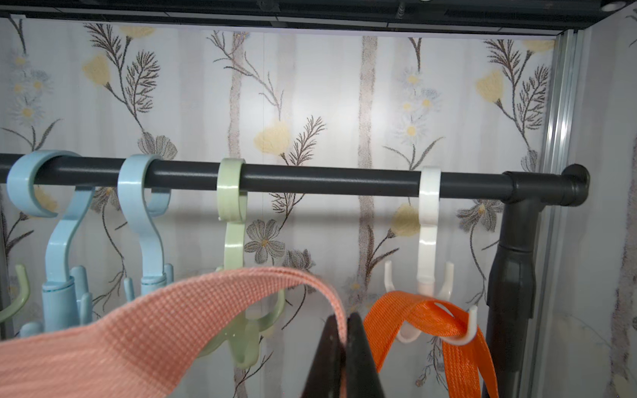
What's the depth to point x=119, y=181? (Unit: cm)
~17.8 centimetres
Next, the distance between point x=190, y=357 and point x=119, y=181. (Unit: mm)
~125 millimetres
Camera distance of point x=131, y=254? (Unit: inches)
~25.5 inches
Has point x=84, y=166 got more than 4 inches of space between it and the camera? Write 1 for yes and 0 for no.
1
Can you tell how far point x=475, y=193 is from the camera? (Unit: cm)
~18.6 centimetres
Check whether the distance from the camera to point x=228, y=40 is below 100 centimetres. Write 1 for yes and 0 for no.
1
